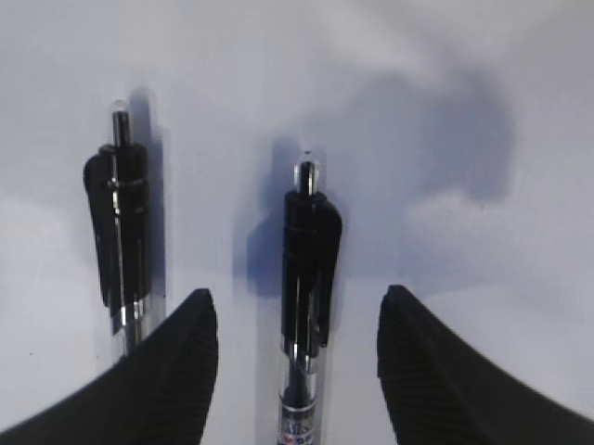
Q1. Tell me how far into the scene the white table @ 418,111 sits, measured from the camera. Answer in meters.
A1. 0.118

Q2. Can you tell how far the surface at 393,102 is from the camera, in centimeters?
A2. 11.8

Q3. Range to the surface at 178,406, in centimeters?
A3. 8.6

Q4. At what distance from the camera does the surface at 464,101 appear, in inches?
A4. 4.6

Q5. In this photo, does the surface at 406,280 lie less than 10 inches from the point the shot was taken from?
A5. yes

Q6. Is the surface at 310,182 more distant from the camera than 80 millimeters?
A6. yes

